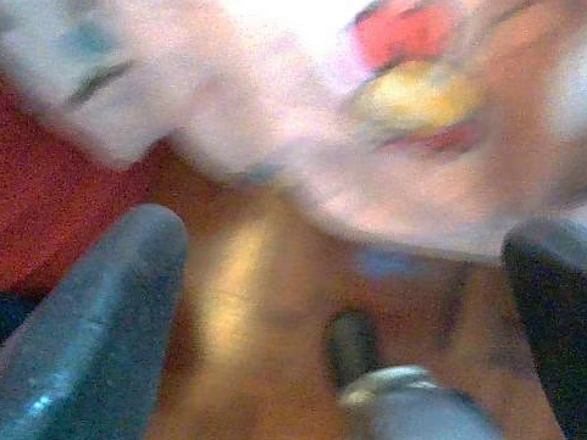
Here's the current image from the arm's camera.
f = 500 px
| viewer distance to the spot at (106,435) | 65 mm |
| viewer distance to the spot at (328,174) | 307 mm |
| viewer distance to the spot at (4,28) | 299 mm |
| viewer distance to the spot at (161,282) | 86 mm |
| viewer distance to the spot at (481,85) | 224 mm |
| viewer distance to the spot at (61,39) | 299 mm |
